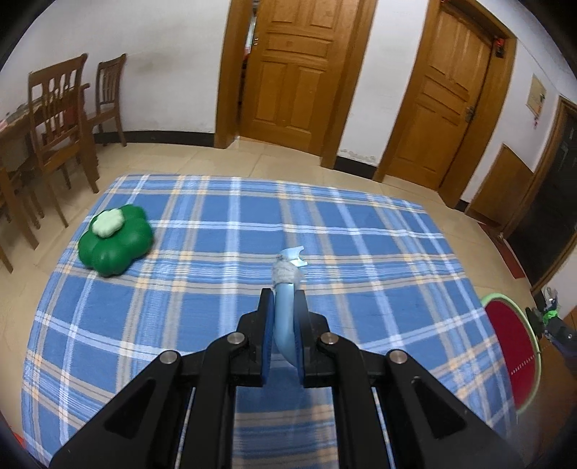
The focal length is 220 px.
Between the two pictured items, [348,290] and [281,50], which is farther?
[281,50]

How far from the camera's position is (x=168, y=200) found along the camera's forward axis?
10.47 inches

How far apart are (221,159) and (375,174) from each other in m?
1.232

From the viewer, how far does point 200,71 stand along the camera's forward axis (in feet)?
4.016

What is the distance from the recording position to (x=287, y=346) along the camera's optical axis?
0.104 metres

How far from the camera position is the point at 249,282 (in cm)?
20.2

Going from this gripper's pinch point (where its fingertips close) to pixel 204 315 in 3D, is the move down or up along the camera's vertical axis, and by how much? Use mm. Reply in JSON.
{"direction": "down", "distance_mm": 30}

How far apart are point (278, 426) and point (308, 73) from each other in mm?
1935

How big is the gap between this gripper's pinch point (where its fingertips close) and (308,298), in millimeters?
75

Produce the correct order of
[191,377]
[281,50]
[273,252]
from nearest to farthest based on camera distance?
[191,377] < [273,252] < [281,50]

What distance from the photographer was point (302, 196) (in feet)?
1.043

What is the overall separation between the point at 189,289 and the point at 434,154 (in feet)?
7.521

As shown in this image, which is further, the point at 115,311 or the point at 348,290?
the point at 348,290

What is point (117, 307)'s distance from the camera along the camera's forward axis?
5.95 inches

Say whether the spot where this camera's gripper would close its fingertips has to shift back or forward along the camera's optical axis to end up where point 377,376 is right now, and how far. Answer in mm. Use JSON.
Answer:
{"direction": "back", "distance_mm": 71}

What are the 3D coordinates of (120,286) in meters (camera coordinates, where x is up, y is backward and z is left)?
(-0.046, -0.166, 0.159)

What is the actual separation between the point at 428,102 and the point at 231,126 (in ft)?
5.691

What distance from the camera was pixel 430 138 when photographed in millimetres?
1576

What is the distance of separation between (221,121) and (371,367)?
1.831 meters

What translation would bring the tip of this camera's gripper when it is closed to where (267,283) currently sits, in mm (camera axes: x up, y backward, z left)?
(-7, -75, 17)

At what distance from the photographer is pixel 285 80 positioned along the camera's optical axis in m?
1.482

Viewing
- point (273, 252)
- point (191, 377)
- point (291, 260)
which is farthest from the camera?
point (273, 252)

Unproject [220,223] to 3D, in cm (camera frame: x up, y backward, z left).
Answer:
(1.8, -25.1, 7.6)

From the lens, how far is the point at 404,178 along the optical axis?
1.892 meters

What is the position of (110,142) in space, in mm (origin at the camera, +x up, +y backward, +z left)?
(988, -1583, 1809)

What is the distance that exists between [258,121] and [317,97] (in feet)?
1.875

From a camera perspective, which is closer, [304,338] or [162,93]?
[304,338]
